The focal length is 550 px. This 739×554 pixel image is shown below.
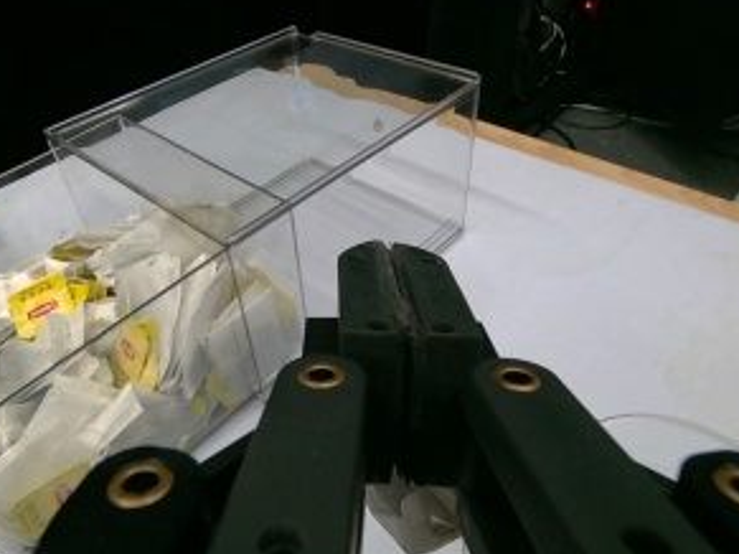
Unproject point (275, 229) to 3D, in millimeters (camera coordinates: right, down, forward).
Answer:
(-39, -20, 228)

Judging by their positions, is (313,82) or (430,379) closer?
(430,379)

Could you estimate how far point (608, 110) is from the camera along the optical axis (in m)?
1.945

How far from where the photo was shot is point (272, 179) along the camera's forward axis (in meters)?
0.434

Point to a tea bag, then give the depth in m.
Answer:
[410,512], 0.092 m

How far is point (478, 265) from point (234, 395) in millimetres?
178

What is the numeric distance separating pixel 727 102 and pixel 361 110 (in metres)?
1.584

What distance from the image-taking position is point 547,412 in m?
0.067

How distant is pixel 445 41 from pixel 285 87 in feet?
3.931

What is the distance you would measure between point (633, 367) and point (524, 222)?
132 millimetres

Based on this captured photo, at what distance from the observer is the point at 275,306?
255 mm

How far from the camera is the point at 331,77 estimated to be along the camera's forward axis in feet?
1.259

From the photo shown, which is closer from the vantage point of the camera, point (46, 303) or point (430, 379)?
point (430, 379)

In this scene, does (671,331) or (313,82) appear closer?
(671,331)

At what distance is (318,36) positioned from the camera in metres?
0.374

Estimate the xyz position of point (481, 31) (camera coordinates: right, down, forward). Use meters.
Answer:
(0.290, -0.641, 1.447)

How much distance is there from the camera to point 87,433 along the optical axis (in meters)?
0.215

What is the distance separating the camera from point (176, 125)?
0.340m
